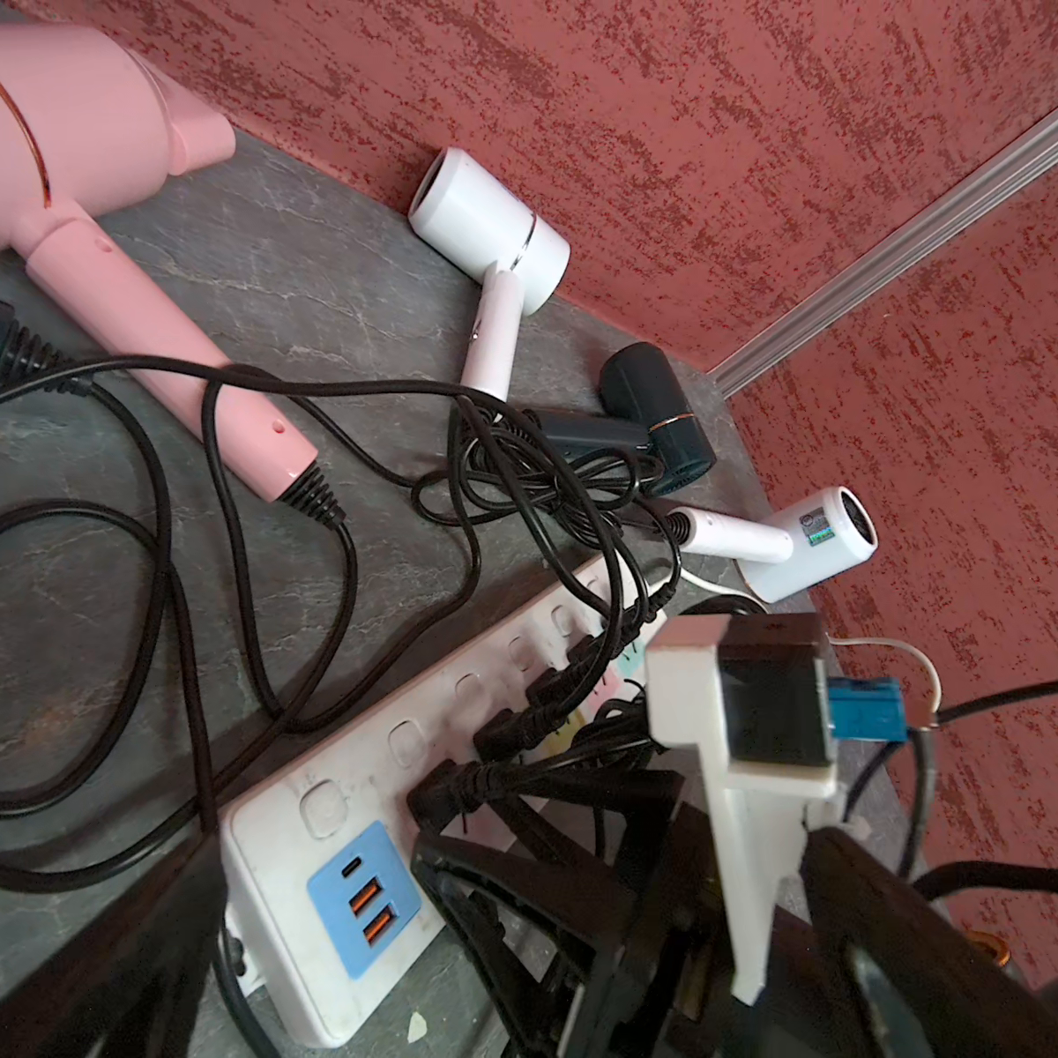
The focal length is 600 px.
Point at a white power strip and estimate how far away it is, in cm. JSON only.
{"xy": [333, 920], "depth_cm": 19.8}
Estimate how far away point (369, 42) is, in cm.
38.6
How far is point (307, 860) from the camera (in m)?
0.200
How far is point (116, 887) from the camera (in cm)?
18.8
